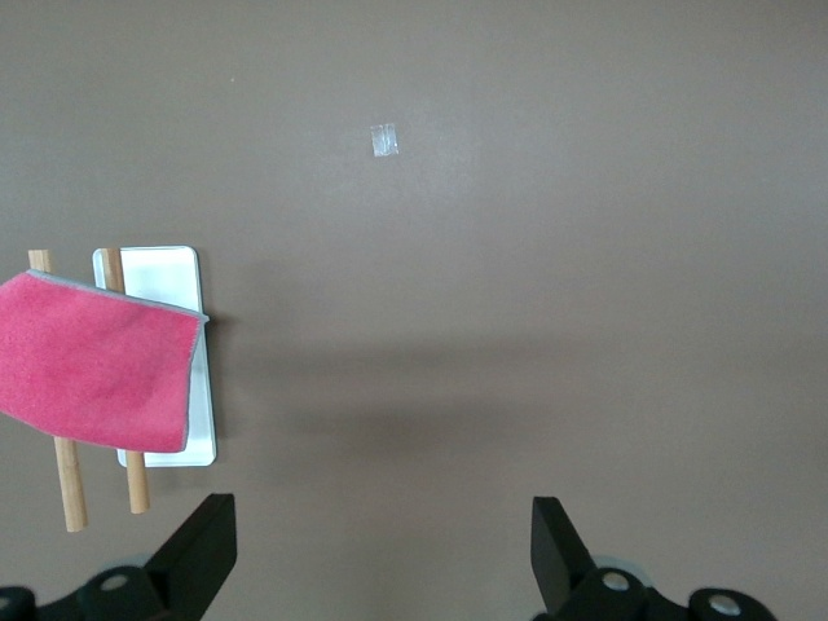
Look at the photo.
Query: how far left right up down to get on the crimson-pink cloth @ x=96, y=361
Result: 25.4 centimeters to the left, 0.4 centimeters up
Query: How far ahead of your fingertips is the crimson-pink cloth @ x=96, y=361, counting only the way the gripper faces?
Result: 24.4 centimeters
